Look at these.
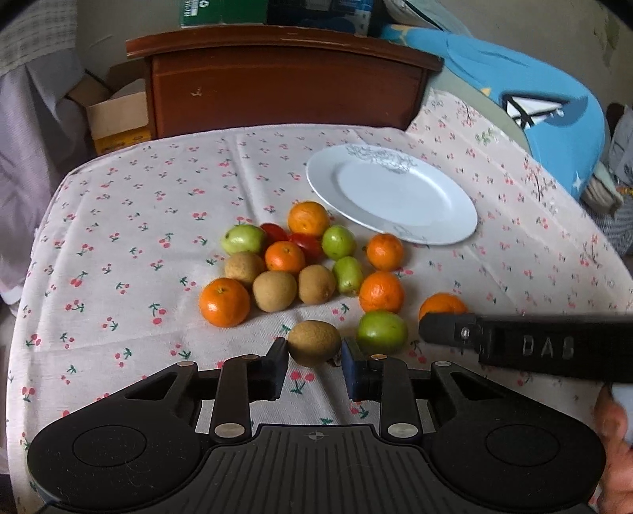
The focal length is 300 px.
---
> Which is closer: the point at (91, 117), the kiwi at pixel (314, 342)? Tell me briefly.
That's the kiwi at pixel (314, 342).
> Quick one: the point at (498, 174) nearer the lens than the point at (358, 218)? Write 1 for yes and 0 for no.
0
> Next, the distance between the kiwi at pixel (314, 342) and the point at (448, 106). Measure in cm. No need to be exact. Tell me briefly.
The distance is about 46 cm.
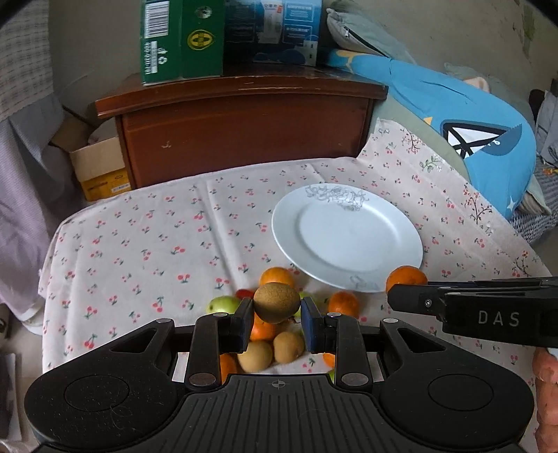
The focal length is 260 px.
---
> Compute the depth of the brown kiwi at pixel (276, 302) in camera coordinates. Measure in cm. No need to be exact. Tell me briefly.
It's 14 cm away.
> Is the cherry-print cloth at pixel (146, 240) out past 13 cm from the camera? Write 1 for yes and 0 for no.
1
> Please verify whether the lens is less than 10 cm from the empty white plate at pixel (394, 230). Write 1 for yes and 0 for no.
0
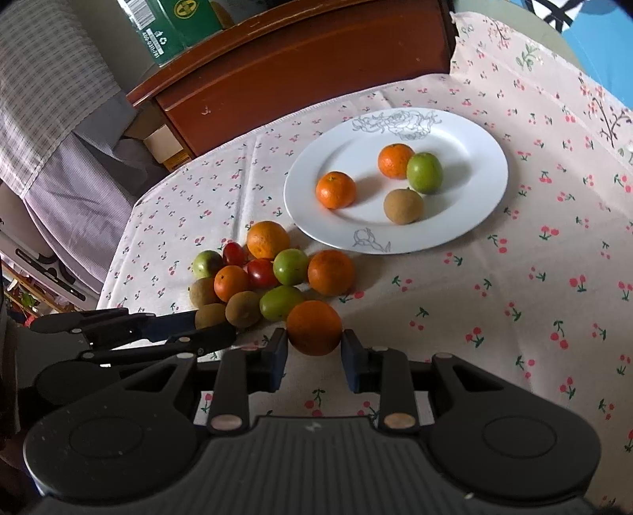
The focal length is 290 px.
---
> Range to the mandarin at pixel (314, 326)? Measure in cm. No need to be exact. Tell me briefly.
I'd say 14 cm.
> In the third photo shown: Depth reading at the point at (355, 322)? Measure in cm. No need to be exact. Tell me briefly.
Roughly 19 cm.
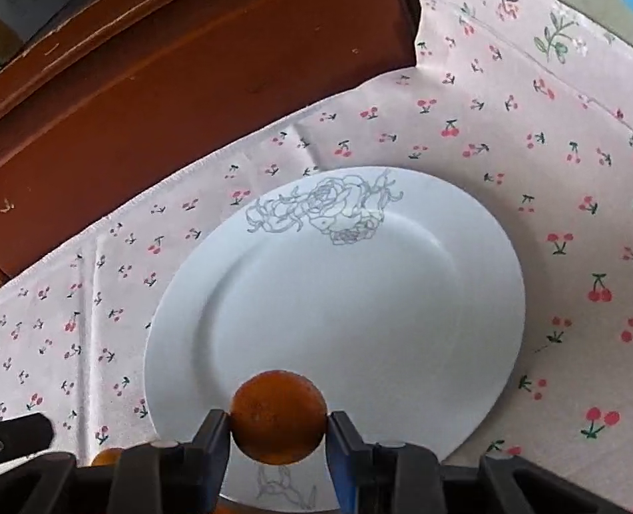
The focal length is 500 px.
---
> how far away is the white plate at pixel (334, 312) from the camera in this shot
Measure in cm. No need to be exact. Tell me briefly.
I'd say 26 cm.
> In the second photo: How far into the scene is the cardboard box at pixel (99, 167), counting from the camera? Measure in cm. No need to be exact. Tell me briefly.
43 cm from the camera.
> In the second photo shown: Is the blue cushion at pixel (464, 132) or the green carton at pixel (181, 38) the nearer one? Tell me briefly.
Closer: the green carton
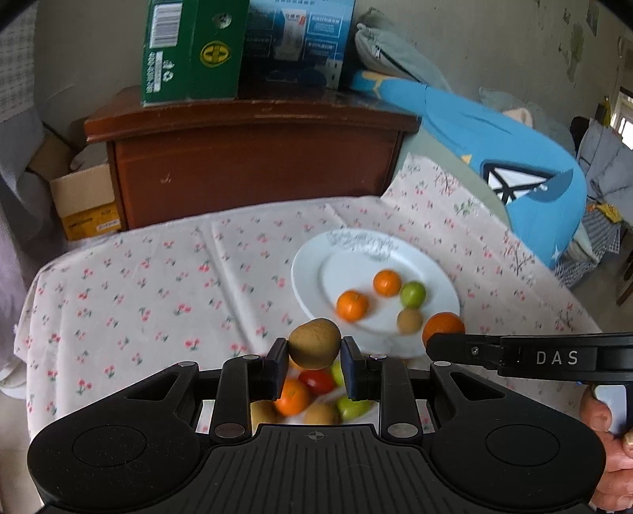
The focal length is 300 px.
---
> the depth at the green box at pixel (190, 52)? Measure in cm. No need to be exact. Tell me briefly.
About 23 cm.
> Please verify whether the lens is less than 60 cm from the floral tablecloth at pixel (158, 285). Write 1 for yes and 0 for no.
1
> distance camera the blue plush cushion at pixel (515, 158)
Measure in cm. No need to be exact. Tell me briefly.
31 cm from the camera.
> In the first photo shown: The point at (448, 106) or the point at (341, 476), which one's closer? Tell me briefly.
I'd say the point at (341, 476).
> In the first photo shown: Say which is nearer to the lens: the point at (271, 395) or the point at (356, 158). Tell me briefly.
The point at (271, 395) is closest.
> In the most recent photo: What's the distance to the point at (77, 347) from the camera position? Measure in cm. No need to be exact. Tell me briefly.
About 21 cm from the camera.
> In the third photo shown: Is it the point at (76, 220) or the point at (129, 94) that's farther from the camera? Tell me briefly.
The point at (76, 220) is further.
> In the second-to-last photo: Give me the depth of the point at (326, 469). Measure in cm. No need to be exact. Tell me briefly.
Looks like 19 cm.
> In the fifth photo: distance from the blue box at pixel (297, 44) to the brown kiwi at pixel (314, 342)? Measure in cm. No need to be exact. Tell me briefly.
Roughly 58 cm.
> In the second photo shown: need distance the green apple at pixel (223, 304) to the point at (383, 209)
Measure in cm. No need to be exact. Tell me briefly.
About 28 cm.
